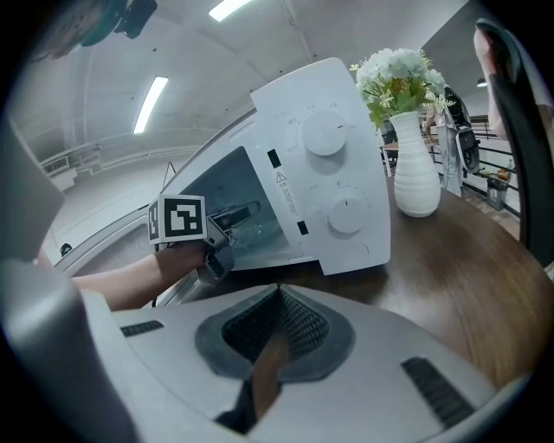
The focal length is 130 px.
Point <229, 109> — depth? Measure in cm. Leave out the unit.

342.1

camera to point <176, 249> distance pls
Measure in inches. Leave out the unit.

6.1

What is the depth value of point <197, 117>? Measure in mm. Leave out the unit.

2968

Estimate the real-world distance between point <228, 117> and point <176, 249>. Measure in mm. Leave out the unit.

5512

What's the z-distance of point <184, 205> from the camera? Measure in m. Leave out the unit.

0.157

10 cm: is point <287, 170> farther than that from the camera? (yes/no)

Yes.

